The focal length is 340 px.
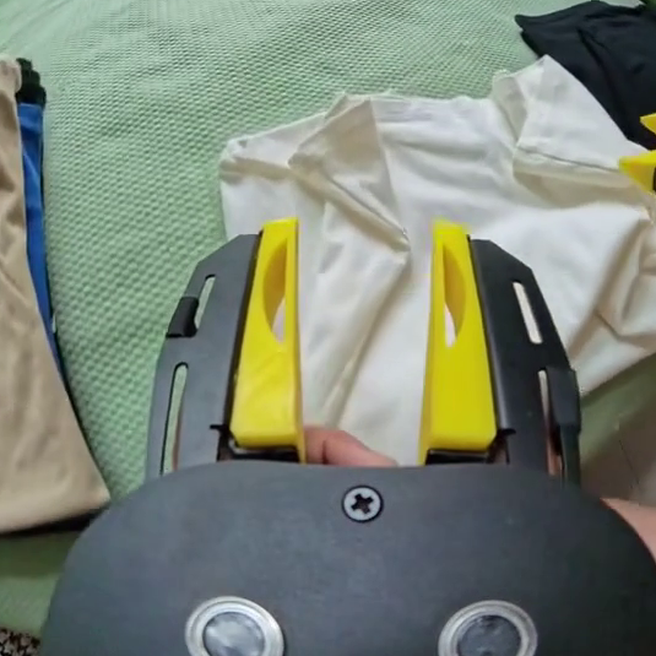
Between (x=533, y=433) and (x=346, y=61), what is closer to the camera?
(x=533, y=433)

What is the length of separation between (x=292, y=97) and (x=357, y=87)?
65 millimetres

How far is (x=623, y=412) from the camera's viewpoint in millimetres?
241

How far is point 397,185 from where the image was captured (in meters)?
0.267

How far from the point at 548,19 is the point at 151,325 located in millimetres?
591

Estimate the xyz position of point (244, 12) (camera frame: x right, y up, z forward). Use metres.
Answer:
(-0.119, 0.373, 0.298)

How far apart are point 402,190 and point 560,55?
29.6cm

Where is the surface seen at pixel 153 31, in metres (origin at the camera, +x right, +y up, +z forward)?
(-0.231, 0.338, 0.286)

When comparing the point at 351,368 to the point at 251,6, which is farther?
the point at 251,6

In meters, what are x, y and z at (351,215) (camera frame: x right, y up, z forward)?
(0.017, 0.087, 0.256)

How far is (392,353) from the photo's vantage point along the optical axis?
23.8cm

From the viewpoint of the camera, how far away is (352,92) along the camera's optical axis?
0.901ft

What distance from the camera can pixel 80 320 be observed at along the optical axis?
0.234 m

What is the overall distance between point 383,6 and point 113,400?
0.521 meters

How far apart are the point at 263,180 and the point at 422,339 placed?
6.84 inches

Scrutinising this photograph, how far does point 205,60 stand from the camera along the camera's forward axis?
0.912ft

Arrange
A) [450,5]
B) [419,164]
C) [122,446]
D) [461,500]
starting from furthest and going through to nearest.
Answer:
[450,5]
[419,164]
[122,446]
[461,500]

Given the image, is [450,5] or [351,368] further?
[450,5]

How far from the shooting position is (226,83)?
0.272 meters

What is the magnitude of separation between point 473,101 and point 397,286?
213mm

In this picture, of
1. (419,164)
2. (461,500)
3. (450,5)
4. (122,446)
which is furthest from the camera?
(450,5)

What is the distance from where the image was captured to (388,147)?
0.886ft

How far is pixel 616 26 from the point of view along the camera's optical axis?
219 mm
